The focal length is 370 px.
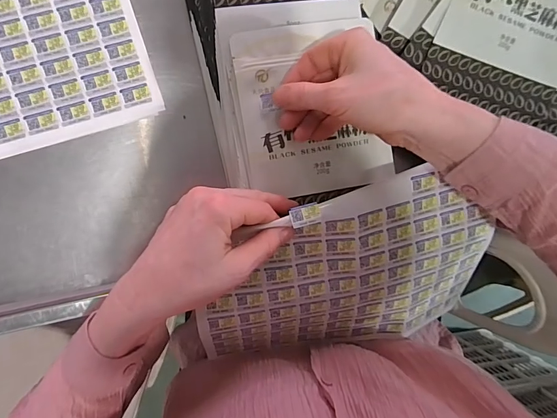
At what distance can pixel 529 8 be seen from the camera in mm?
364

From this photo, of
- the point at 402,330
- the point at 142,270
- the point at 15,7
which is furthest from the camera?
the point at 402,330

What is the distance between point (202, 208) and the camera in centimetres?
26.8

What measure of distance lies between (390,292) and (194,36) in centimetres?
29.9

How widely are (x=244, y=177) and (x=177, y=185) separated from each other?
0.066 metres

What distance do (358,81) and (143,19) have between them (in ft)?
0.663

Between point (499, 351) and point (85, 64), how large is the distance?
1.415 meters

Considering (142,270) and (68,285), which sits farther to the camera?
(68,285)

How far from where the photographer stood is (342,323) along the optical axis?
38.1 cm

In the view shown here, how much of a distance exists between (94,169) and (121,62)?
0.326 feet

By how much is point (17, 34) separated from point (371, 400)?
422mm

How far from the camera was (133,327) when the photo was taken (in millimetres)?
259

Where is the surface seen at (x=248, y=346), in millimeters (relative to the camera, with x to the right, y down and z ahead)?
(-32, 138, 384)

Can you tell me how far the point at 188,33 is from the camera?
0.332 m

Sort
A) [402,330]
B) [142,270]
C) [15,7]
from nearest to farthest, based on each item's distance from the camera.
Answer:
1. [142,270]
2. [15,7]
3. [402,330]

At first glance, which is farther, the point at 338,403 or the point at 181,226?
the point at 338,403

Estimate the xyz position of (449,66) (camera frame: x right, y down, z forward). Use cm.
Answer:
(16.6, -13.9, 37.5)

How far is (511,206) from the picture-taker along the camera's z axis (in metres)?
0.288

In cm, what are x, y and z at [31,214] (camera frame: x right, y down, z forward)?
(-22.4, 0.5, 32.3)

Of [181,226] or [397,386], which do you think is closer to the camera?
[181,226]

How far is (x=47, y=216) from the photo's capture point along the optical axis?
326mm

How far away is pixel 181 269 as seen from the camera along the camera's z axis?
0.255m

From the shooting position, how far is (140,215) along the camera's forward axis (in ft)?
1.122
